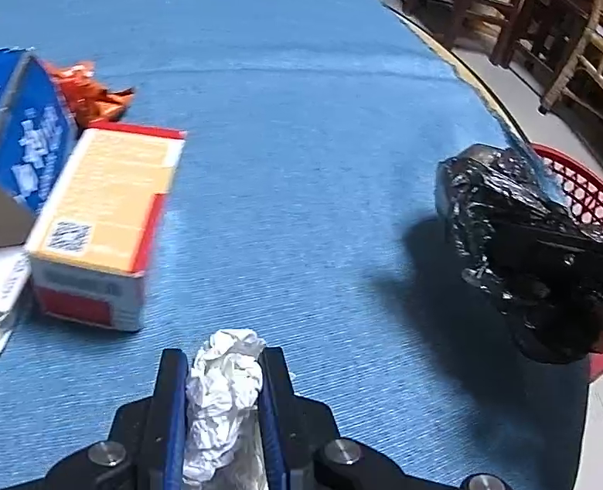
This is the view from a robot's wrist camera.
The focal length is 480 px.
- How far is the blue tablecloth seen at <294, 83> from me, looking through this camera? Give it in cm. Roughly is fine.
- ~33 centimetres
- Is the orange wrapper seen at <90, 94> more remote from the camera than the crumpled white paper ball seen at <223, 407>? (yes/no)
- yes
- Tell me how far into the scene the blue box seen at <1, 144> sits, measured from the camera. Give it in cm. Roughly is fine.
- ~16 centimetres
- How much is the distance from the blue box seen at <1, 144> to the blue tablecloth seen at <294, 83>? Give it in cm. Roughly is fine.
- ~22 centimetres
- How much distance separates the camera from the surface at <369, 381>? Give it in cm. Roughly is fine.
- ~20 centimetres
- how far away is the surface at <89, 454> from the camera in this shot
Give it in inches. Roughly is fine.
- ~3 inches
